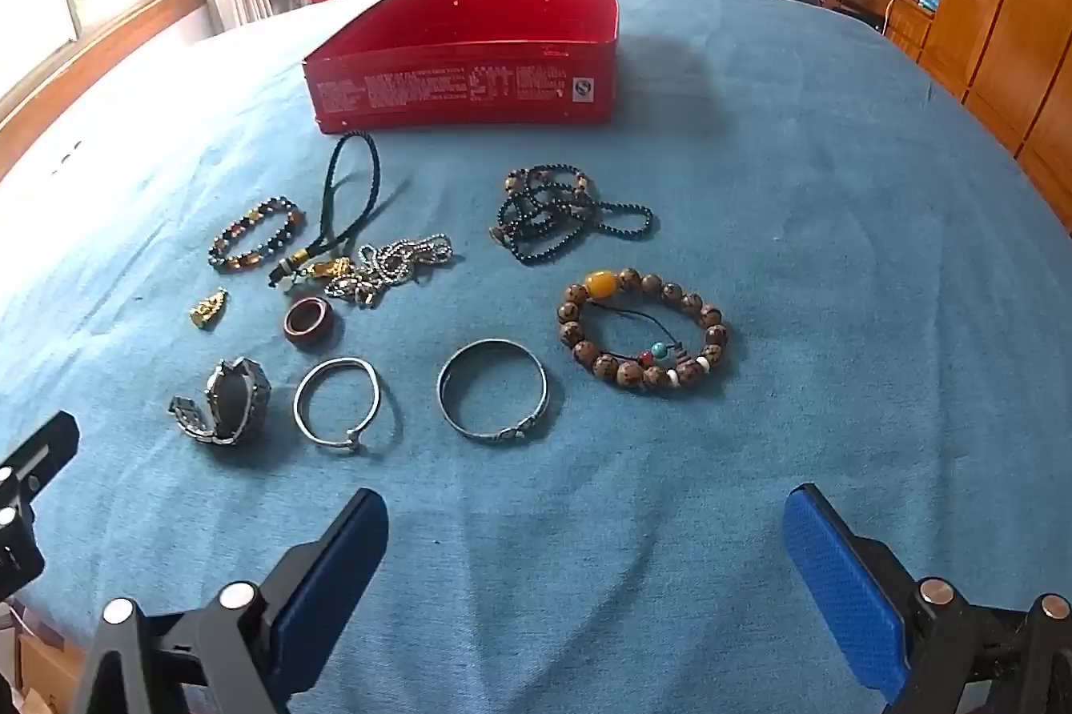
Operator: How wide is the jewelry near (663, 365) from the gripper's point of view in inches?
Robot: 3.1 inches
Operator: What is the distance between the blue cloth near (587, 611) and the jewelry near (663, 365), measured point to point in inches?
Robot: 4.5 inches
